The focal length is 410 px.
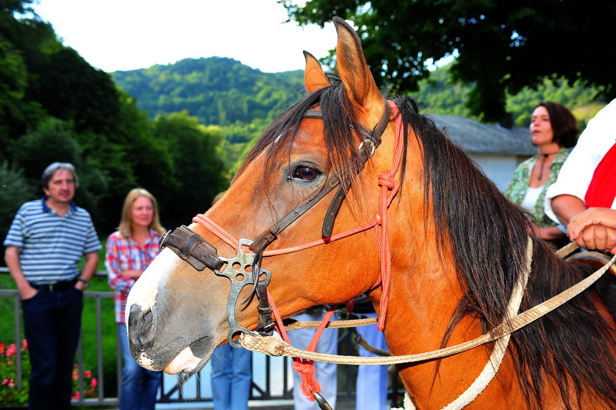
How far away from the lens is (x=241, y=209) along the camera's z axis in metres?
1.42

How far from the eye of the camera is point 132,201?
14.7 feet

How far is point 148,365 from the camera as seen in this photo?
134cm

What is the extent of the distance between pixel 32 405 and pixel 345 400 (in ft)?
11.3

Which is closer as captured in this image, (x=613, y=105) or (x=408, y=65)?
(x=613, y=105)

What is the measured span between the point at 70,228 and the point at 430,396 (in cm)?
423

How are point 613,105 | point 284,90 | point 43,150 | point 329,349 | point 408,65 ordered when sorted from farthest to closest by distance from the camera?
point 284,90 → point 43,150 → point 408,65 → point 329,349 → point 613,105

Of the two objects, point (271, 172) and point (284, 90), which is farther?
point (284, 90)

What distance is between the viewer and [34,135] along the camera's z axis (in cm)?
2323

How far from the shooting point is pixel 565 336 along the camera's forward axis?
145cm

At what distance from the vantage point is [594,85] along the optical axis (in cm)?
873

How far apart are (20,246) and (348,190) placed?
13.6 ft

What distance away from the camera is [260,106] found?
1970 inches

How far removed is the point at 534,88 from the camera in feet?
31.2

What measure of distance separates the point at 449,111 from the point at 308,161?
30.1 m

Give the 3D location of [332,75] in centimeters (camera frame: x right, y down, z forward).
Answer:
(11, -60, 190)

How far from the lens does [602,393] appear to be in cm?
140

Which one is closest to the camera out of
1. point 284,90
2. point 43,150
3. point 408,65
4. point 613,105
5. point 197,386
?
point 613,105

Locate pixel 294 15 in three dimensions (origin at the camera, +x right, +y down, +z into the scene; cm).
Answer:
(-36, -491, 1061)

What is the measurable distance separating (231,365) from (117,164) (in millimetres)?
32081

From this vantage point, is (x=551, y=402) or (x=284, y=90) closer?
(x=551, y=402)

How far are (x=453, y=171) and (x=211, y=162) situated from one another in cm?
5812

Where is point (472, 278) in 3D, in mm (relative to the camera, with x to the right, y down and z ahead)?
(581, 259, 1444)
